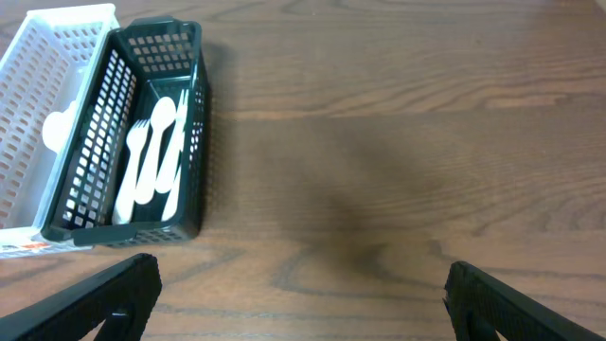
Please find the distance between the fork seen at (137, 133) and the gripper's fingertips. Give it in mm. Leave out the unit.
389
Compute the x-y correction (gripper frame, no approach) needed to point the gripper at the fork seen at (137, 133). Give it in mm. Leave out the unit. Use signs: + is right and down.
(-219, 54)
